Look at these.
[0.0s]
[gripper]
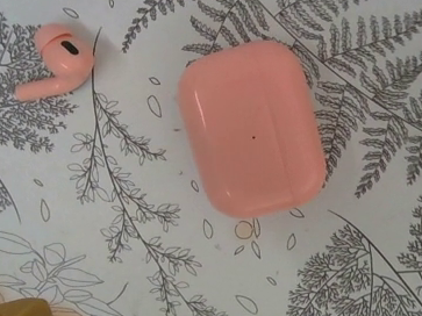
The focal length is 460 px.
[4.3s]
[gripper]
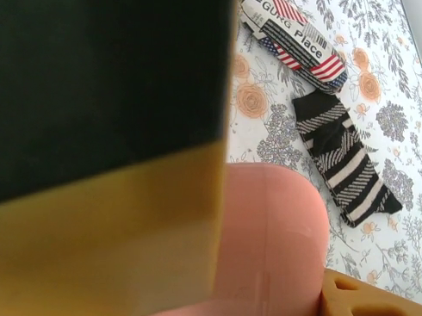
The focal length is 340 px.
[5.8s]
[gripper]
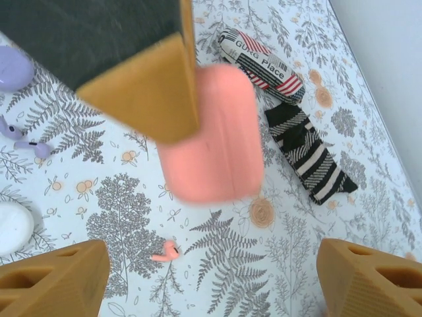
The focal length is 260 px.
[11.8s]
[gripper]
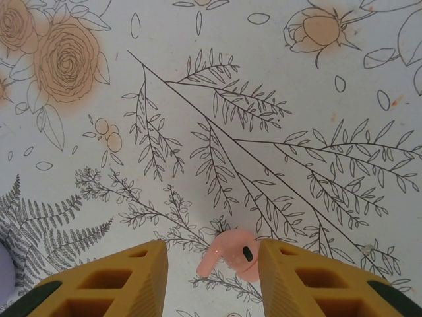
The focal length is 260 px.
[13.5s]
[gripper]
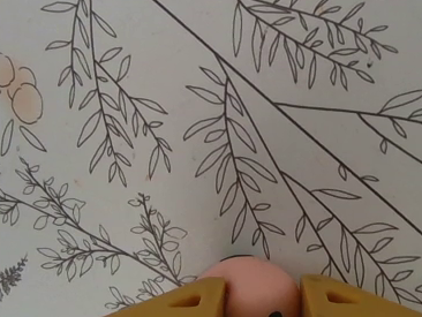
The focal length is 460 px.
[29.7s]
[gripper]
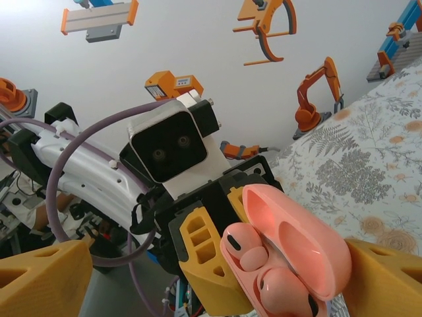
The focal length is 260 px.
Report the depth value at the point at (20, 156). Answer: 36.7 cm
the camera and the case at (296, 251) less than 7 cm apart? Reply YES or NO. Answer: NO
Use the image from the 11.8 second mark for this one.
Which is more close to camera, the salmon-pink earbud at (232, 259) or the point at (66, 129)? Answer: the salmon-pink earbud at (232, 259)
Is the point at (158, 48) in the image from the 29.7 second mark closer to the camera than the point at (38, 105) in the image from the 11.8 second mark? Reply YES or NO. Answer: NO
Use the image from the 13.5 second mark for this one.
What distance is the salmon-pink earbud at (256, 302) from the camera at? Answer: 8.6 cm
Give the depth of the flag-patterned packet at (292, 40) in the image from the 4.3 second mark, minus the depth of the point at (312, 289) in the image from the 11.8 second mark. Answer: 31.5 cm
